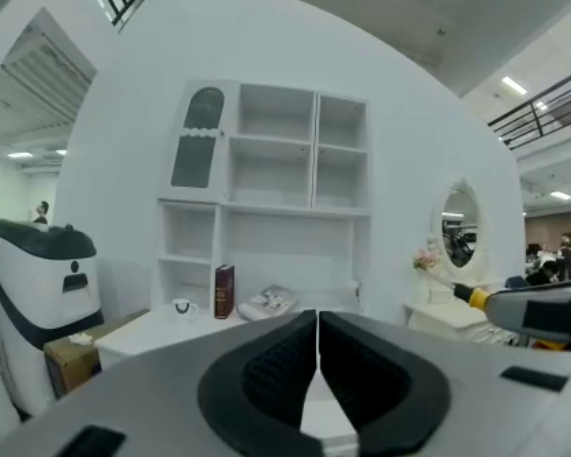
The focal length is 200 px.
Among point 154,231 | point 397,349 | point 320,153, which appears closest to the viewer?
point 397,349

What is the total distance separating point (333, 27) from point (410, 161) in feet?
4.296

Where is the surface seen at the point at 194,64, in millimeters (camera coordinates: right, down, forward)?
(-698, -1146, 1184)

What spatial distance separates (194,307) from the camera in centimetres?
81.8

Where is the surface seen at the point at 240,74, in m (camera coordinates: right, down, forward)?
(-0.335, -1.026, 1.175)

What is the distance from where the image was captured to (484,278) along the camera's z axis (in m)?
1.124

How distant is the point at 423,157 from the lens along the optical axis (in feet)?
3.840

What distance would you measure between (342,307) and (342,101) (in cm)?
114.7

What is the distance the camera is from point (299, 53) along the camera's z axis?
1.188m

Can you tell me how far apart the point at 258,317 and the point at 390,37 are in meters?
5.889

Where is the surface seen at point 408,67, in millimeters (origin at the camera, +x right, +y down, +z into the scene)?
(985, -1344, 1220)

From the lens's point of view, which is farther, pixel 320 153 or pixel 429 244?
pixel 429 244

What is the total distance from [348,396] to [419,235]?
1.343m

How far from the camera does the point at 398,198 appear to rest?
1152 mm

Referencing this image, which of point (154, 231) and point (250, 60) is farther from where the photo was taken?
point (250, 60)

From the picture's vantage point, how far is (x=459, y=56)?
2857 millimetres

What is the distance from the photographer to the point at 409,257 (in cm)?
113.6

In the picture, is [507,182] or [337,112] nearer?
[337,112]

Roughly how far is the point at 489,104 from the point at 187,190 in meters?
7.026

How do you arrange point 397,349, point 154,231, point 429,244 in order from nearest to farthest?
point 397,349, point 154,231, point 429,244

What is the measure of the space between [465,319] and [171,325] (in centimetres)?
132.6

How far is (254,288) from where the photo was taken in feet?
3.695

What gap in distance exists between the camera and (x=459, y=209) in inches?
47.32
